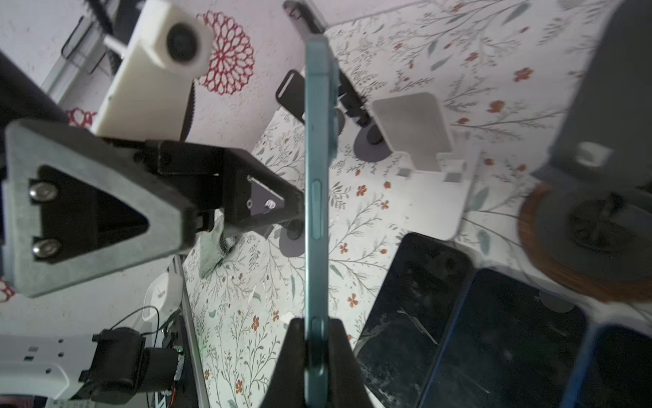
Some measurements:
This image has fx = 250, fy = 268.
Which has the lower depth value, point x=42, y=241 or point x=390, y=262? Tell me briefly.
=> Point x=42, y=241, I think.
More than 70 mm between the camera and point x=77, y=268?
=> yes
Say which is nearer to the lens: point x=61, y=269 or point x=560, y=387. Answer in a sentence.
=> That's point x=61, y=269.
Checking: how far is point x=571, y=167 from my camera right now? Answer in mm. Tell me briefly.
=> 156 mm, roughly.
camera to point x=526, y=138 distance pls
Answer in mm. Answer in a sentence.
=> I'd say 241 mm.
Point x=77, y=268 to point x=526, y=138, how far? Answer in mm. Tell me briefly.
=> Approximately 337 mm.
